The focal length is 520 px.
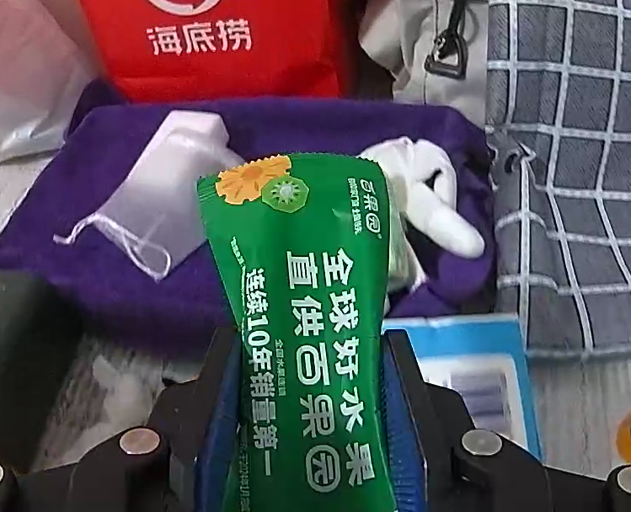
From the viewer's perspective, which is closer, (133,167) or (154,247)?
(154,247)

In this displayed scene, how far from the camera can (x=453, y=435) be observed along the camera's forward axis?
8.1 centimetres

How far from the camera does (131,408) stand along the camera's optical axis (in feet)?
0.941

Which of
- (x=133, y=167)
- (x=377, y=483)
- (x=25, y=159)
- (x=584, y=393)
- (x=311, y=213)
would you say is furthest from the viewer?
(x=25, y=159)

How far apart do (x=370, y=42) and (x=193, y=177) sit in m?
0.180

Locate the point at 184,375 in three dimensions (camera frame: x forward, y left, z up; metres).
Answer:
(0.298, 0.077, -0.072)

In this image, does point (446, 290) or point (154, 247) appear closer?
point (446, 290)

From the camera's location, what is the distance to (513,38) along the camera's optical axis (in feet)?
0.944

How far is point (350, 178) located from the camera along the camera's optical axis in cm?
13.1

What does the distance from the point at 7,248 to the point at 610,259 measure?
0.419m

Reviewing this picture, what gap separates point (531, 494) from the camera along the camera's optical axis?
65 millimetres

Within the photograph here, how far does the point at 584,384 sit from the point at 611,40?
0.217m

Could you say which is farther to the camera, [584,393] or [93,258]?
[93,258]

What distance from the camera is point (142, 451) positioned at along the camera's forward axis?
0.248ft

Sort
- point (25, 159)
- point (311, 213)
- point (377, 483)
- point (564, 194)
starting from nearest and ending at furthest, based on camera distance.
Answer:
point (377, 483), point (311, 213), point (564, 194), point (25, 159)

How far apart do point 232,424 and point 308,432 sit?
0.016 metres

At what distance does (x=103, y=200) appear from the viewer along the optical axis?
1.276 feet

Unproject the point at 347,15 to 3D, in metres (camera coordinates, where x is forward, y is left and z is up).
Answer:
(0.404, -0.028, 0.202)

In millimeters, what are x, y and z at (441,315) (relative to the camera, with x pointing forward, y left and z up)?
(260, -64, -31)

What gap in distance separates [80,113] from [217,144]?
0.178m

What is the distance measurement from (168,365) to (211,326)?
5.0 centimetres

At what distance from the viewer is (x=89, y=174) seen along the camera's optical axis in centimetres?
40.4

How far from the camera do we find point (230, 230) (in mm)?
125
